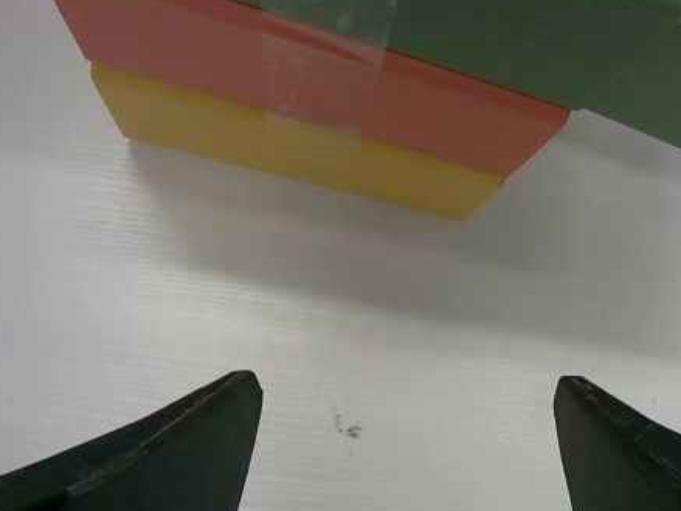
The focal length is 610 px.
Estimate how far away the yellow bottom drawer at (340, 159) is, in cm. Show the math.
Real span ≈ 19.1 cm
Endpoints: (103, 98), (486, 198)
Span in the image = √((486 − 103)² + (198 − 98)²) = 396 px
Distance = focal length × real span / span in the image = 610 × 19.1 / 396 = 29.4 cm
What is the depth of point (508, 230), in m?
0.38
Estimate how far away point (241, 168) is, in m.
0.34
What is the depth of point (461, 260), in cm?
36.8
